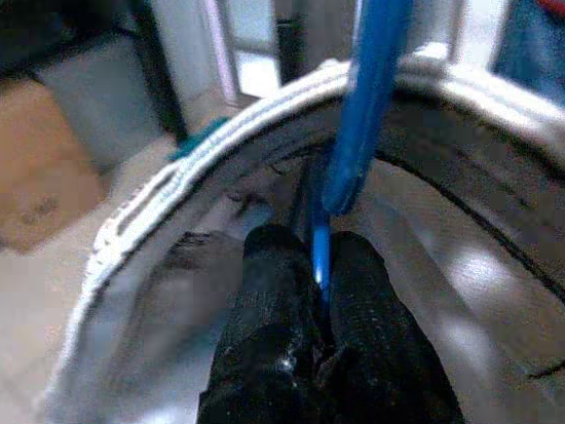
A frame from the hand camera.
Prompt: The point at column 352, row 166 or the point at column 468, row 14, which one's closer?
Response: The point at column 352, row 166.

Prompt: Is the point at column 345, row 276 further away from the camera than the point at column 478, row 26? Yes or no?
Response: No.

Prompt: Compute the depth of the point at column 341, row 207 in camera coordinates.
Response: Around 9 centimeters.

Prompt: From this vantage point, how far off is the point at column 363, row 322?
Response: Around 7 centimeters.

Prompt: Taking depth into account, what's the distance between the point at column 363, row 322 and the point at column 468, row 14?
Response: Around 80 centimeters.

